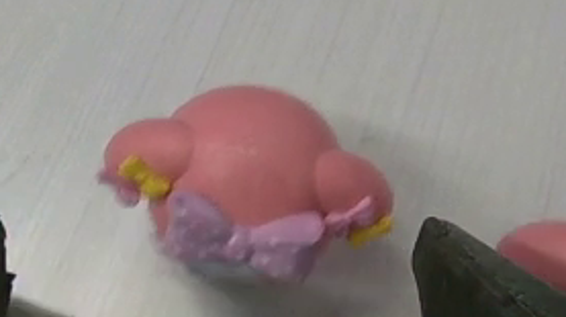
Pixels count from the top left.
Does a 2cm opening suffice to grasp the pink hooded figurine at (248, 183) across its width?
Nope.

